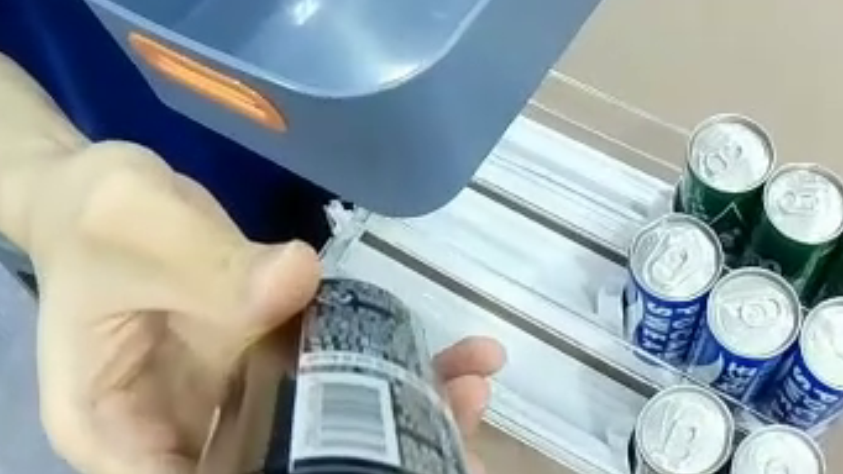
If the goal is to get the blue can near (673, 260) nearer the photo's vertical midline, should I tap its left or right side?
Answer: Right
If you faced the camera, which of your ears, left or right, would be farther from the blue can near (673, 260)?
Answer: Right
